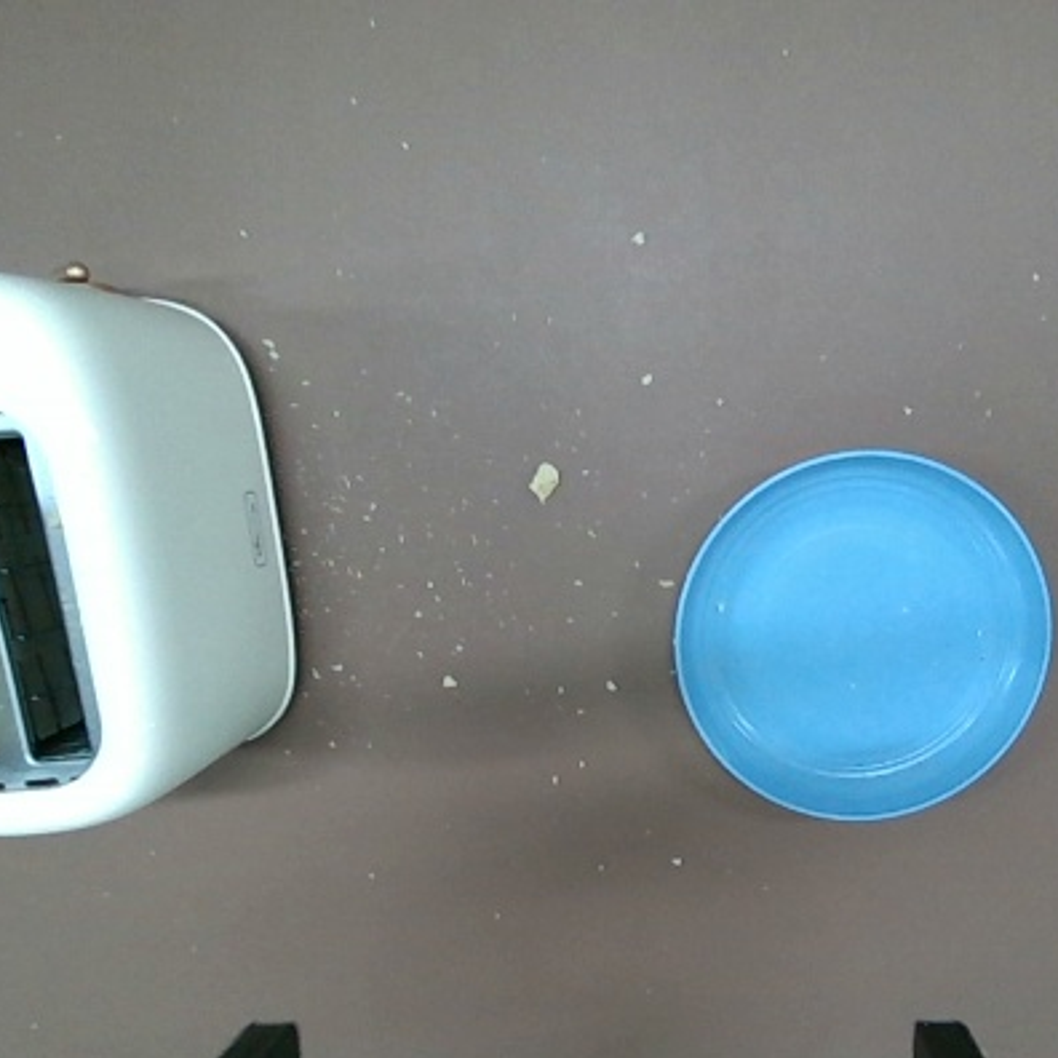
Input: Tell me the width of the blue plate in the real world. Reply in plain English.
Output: Best guess: 20.1 cm.
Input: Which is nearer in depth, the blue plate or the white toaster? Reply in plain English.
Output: The white toaster, it seems.
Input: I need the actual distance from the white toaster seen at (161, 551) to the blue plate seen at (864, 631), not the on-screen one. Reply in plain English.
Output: 34.4 cm
